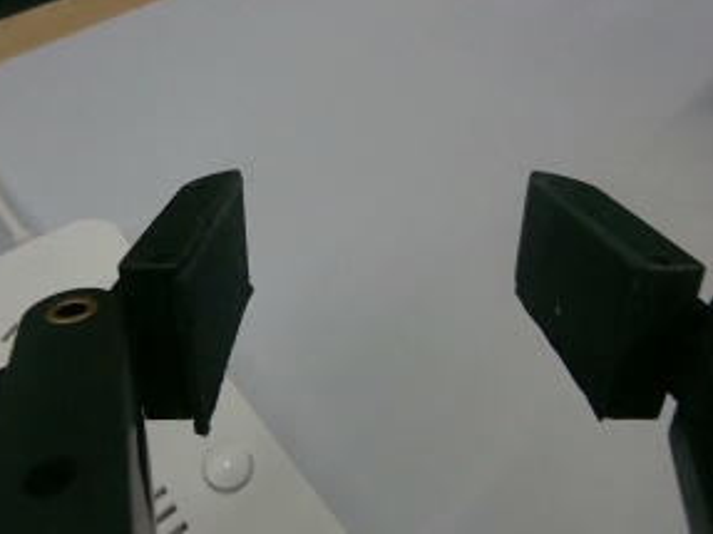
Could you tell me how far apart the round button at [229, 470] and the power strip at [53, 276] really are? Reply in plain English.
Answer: The distance from the round button to the power strip is 109 mm.
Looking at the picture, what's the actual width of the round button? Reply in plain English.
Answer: To fit around the round button, the fingers should spread 15 mm.
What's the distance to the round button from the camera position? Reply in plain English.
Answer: From where the picture was taken, the round button is about 168 mm away.
